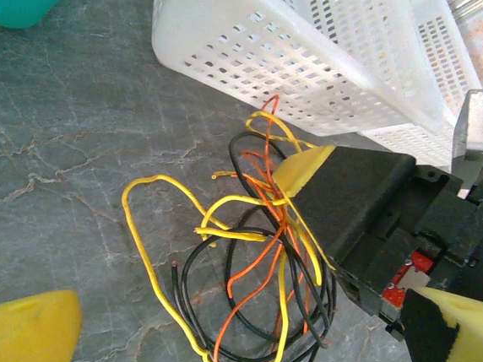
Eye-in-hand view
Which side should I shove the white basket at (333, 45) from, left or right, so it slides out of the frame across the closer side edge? left
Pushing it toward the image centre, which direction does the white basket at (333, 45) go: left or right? left
